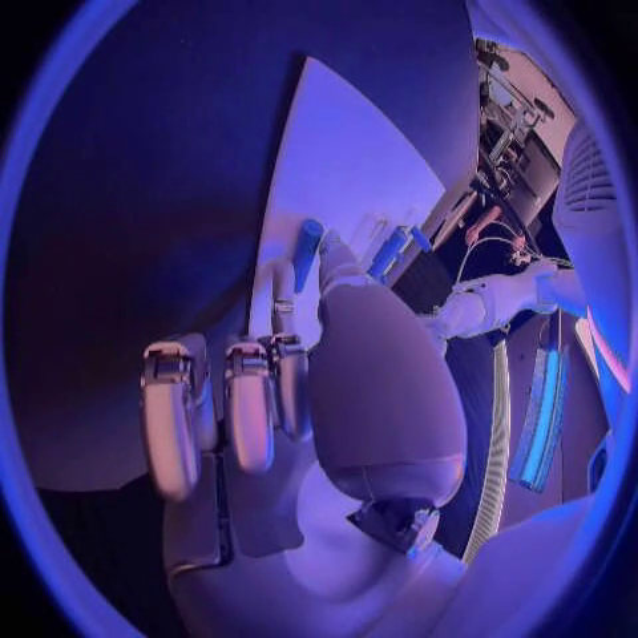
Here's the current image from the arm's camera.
- How far do you reckon the point at <323, 165> is from the peg at <309, 254>? (in centimeters) Tell me briefly.
- Going straight from the point at <323, 165> to the peg at <309, 254> covers 4.7 cm.
- what is distance of the peg at <309, 254> to the camera
(in centimeters) Tell me briefly.
- Along the camera's viewing axis, the peg at <309, 254> is 11.5 cm out.
- What depth would a depth sensor at the camera report for the point at <218, 201>? (in centimeters) Tell me briefly.
- The range from the camera to the point at <218, 201> is 7.2 cm.
